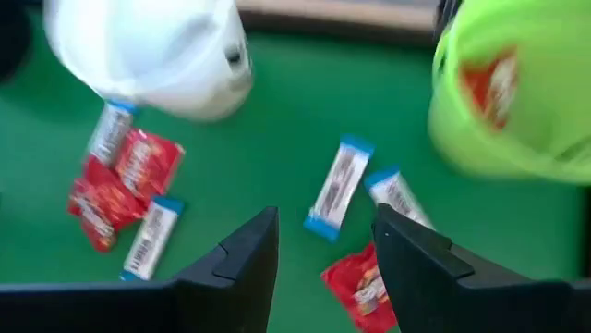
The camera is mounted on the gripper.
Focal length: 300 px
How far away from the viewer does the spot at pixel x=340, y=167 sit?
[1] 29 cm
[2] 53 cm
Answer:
1
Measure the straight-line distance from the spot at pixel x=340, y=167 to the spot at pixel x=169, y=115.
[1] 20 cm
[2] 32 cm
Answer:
1
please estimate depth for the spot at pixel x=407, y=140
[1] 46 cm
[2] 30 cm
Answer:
2
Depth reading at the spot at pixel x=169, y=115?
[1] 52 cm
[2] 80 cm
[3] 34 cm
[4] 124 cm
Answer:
3
